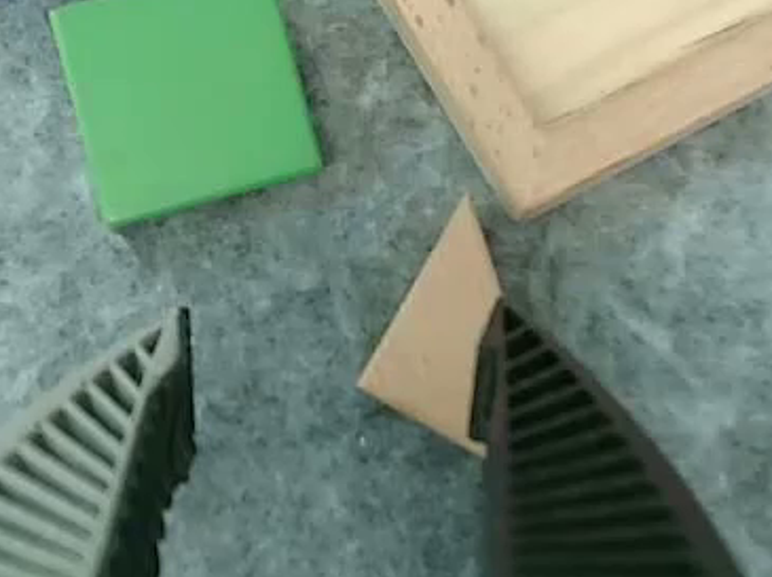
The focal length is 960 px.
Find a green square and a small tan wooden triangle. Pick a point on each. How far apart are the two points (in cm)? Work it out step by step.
Green square: at (180, 68), depth ≈ 13.2 cm
Small tan wooden triangle: at (419, 370), depth ≈ 13.0 cm
Gap in the image plane ≈ 5.2 cm
Depth gap = 13.2 - 13.0 = 0.2 cm
Distance = √(gap in the image plane² + depth gap²) = √(5.2² + 0.2²) = 5.2 cm
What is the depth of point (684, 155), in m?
0.14
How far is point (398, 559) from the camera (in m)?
0.14
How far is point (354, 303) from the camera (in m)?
0.14
